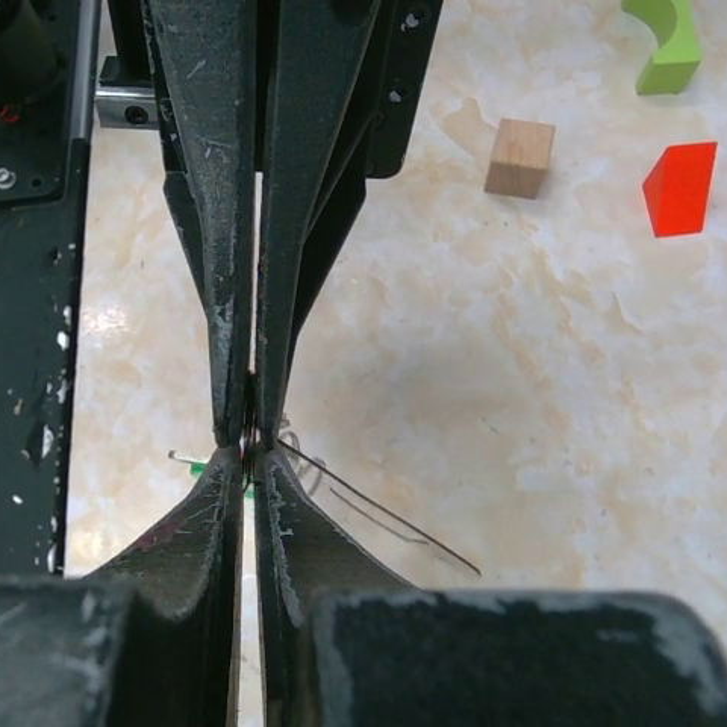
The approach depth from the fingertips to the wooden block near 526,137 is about 0.248 m.
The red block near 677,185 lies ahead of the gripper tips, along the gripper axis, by 0.218 m.
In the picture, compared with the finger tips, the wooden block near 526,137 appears higher.
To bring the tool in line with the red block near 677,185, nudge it right.
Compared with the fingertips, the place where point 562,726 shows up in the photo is lower.
